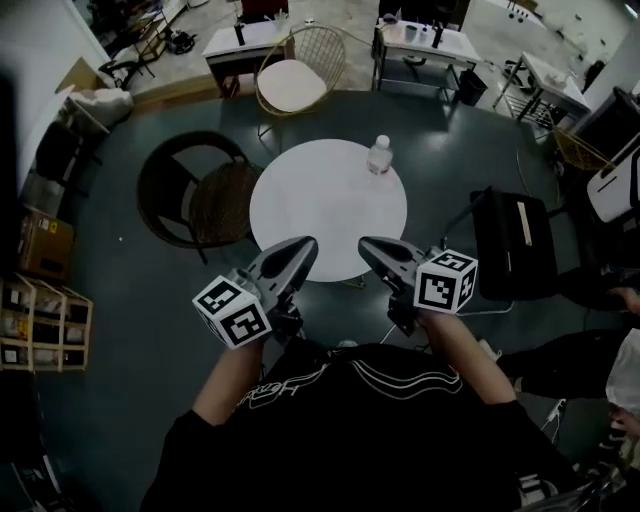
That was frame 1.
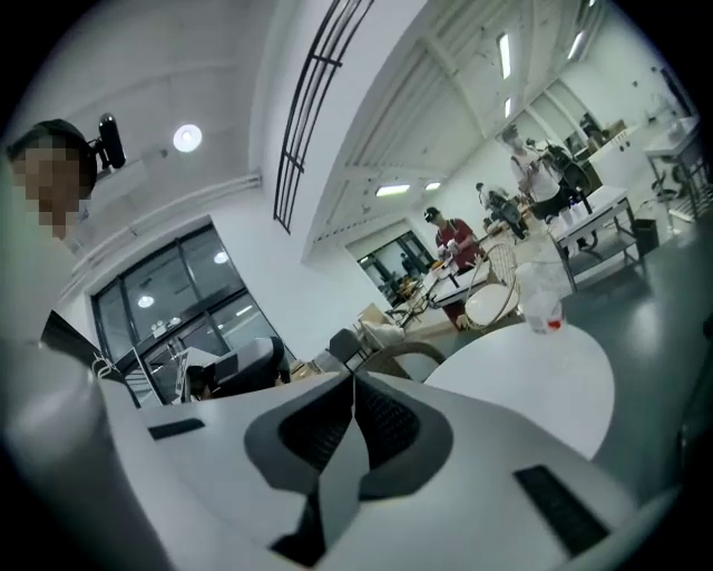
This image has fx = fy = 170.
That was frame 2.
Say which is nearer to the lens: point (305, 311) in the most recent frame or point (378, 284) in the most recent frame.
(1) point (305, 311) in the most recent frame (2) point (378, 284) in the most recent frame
1

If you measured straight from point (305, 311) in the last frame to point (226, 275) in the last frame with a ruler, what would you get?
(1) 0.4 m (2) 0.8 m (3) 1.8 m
3

